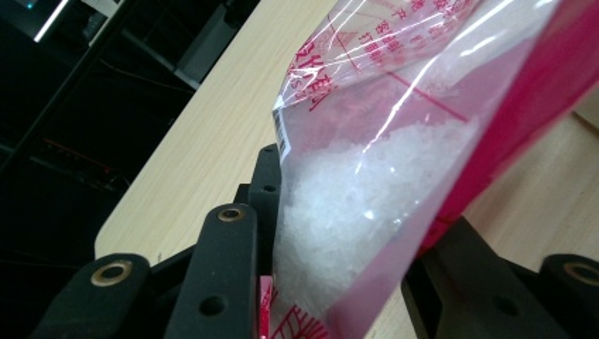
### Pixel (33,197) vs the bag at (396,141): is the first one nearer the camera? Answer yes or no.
No

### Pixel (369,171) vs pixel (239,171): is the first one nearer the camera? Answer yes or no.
Yes

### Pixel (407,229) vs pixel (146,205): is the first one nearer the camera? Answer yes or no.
Yes

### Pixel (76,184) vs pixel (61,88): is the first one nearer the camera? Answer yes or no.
No

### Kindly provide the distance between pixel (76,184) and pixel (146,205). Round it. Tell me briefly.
Around 42 in.

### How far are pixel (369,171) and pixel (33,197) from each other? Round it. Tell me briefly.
Best guess: 57 in.

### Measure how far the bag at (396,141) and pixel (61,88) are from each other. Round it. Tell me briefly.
About 44 in.

